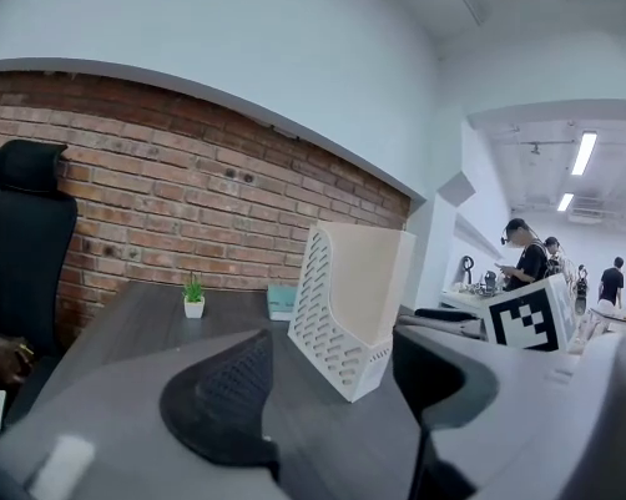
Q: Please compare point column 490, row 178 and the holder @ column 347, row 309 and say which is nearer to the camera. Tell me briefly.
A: The holder @ column 347, row 309, it seems.
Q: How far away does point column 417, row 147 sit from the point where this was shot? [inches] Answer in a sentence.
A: Point column 417, row 147 sits about 37.7 inches away.
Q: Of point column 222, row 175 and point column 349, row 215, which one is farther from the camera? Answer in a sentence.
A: Point column 349, row 215 is farther.
